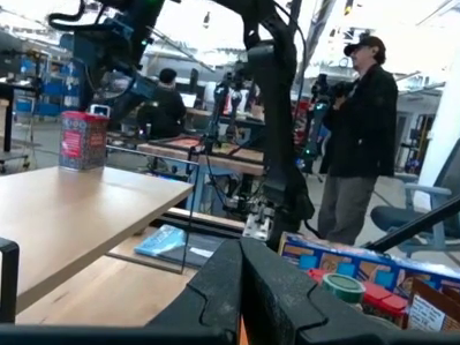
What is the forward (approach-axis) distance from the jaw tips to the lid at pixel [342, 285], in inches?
9.3 in.
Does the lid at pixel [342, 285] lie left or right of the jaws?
Right.
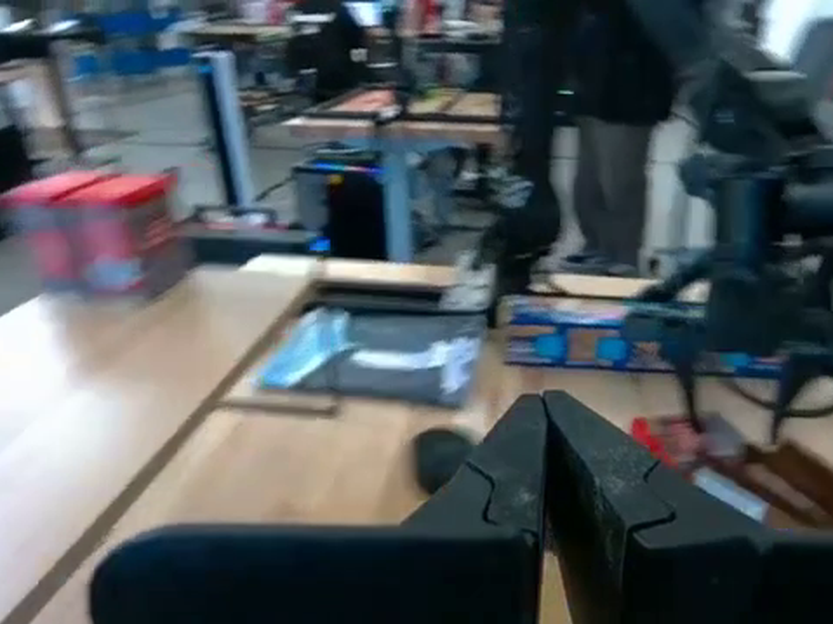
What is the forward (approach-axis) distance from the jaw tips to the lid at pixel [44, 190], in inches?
11.8 in.
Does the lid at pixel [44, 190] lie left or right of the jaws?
Left.
